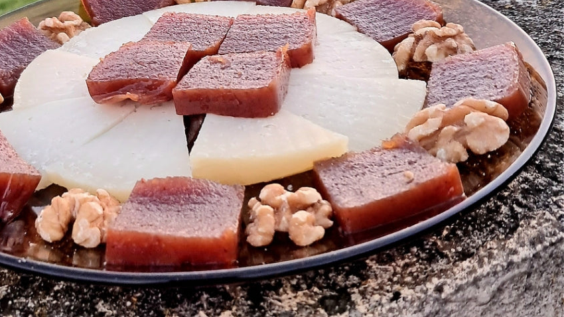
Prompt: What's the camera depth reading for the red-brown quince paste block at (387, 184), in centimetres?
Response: 36.5 centimetres

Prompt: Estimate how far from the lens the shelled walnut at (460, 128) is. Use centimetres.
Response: 39.2 centimetres

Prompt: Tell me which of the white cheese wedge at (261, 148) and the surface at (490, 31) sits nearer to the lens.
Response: the white cheese wedge at (261, 148)

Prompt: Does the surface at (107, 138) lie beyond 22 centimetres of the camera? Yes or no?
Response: yes

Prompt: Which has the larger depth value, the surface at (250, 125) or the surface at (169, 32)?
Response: the surface at (169, 32)

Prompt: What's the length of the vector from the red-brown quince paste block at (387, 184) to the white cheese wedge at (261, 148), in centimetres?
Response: 5.2 centimetres

